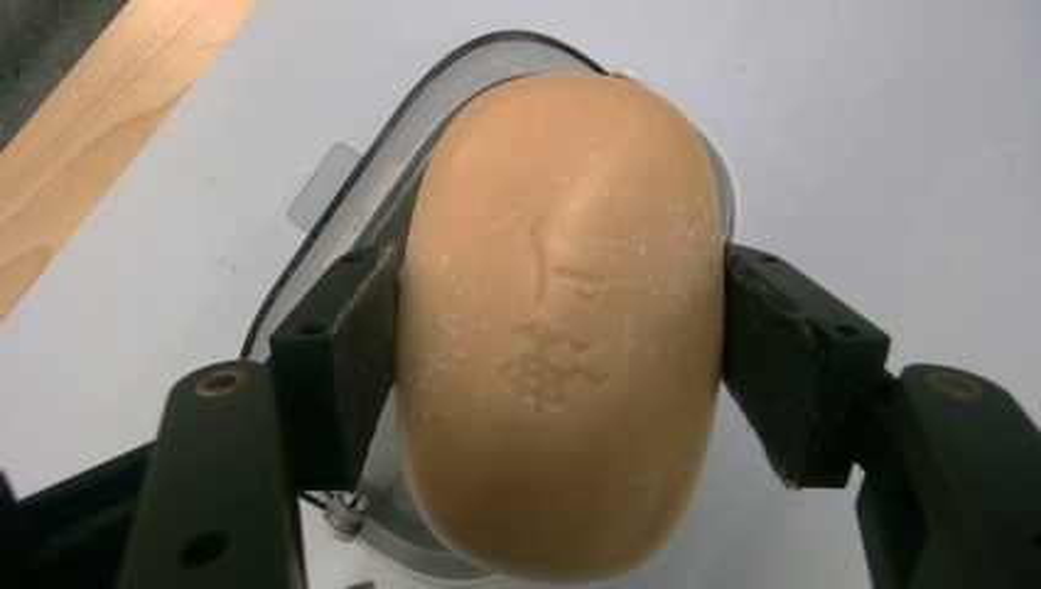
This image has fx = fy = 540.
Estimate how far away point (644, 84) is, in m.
0.18
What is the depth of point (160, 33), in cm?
21.1
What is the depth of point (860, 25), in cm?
17.6
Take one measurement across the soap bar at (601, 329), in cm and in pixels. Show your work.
Physical span ≈ 5.5 cm
Opposite edges: (397, 318), (721, 336)
Span in the image = √((721 − 397)² + (336 − 318)²) = 324 px
